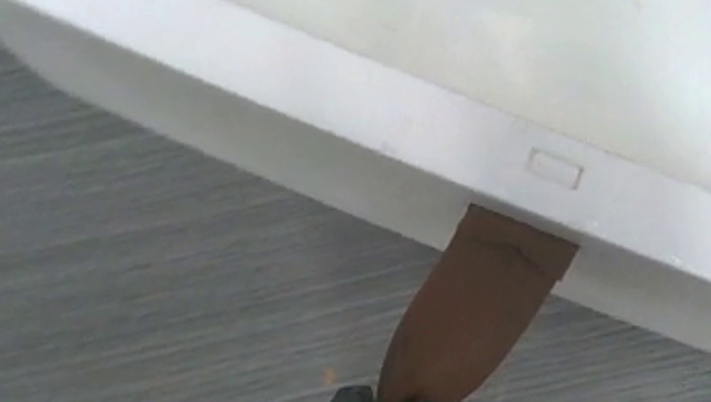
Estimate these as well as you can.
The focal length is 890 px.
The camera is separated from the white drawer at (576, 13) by eleven inches.
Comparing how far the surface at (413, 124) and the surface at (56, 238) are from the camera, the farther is the surface at (56, 238).
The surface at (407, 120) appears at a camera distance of six inches.
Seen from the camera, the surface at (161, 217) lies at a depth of twelve inches.
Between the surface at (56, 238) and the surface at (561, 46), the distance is seven inches.
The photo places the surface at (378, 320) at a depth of eleven inches.
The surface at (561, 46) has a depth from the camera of eleven inches.
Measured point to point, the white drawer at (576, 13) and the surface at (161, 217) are six inches apart.
